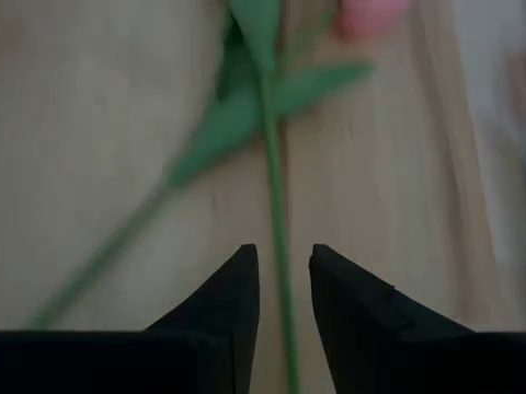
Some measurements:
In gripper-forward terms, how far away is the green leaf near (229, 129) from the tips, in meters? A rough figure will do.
about 0.05m
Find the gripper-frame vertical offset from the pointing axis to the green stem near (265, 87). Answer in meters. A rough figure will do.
0.05m up
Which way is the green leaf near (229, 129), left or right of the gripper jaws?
left
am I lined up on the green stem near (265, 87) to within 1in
no
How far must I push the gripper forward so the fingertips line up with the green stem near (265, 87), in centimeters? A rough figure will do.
about 6cm
